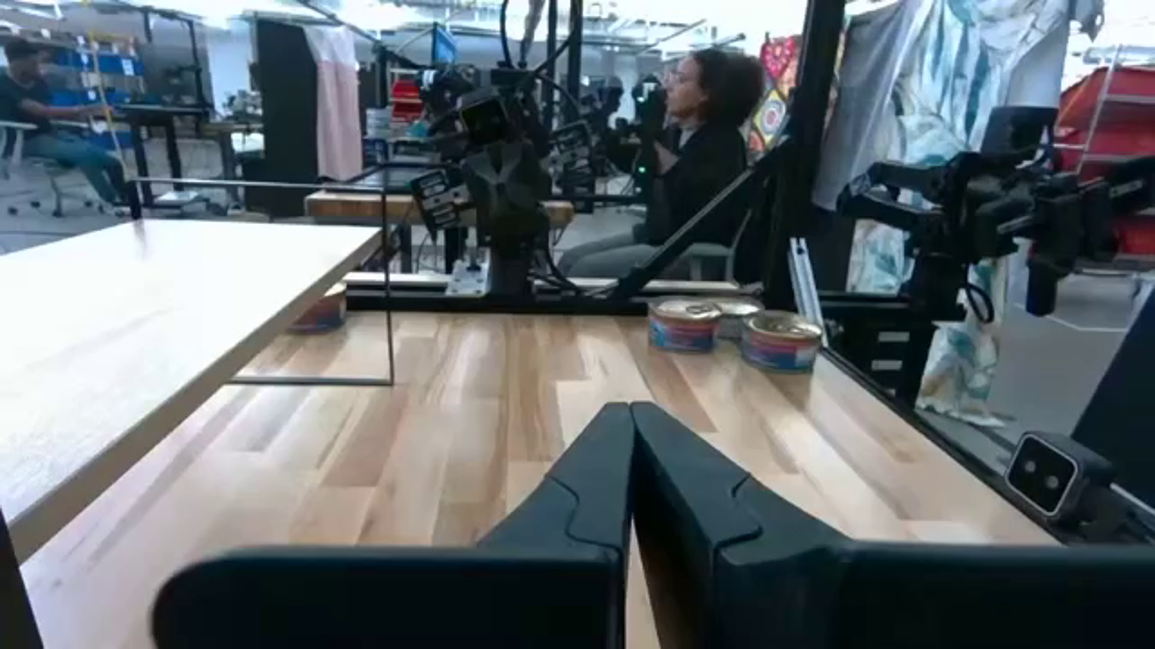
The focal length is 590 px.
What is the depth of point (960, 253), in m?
0.799
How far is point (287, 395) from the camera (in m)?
0.520
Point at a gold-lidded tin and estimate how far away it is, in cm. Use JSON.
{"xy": [740, 307], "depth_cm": 73.1}
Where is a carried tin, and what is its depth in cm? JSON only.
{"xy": [780, 334], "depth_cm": 61.6}
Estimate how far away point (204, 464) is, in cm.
41.3
